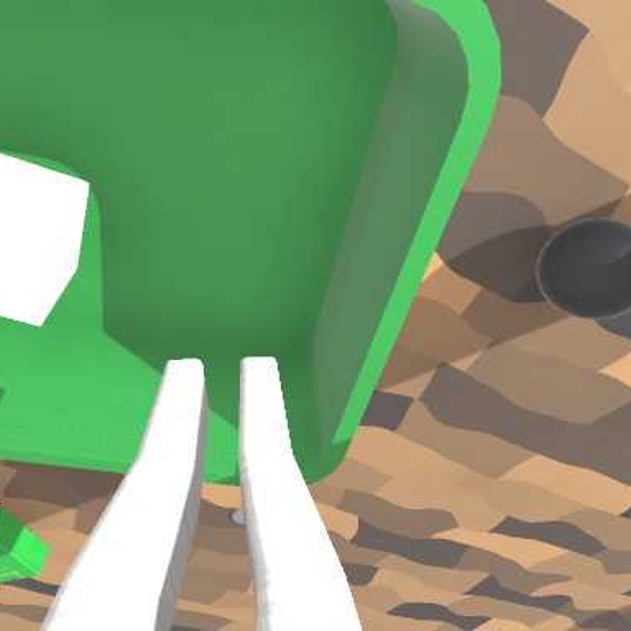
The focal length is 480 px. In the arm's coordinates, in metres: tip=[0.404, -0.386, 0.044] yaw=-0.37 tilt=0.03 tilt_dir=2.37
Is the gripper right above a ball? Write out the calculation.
Ball: at (597, 268)
Spot straight below the gripper: (246, 192)
Offset right in the picture ≈ 0.136 m
Offset up in the picture ≈ -0.019 m
Picture right, in the arm's axes = (cos(yaw), sin(yaw)) = (cos(-0.37), sin(-0.37)) = (0.932, -0.362)
Picture up, in the arm's axes = (-sin(yaw), cos(yaw)) = (0.362, 0.932)
Move = offset right × picture right + offset up × picture up = 0.136 × (0.932, -0.362) + (-0.019) × (0.362, 0.932) = (0.120, -0.067) m
New position = tip + move = (0.404, -0.386) + (0.120, -0.067) = (0.524, -0.453) m
Length of the move = √(0.120² + (-0.067)²) = 0.137 m
Lined up (within 0.02 m)? 0.137 ≥ 0.02, so no
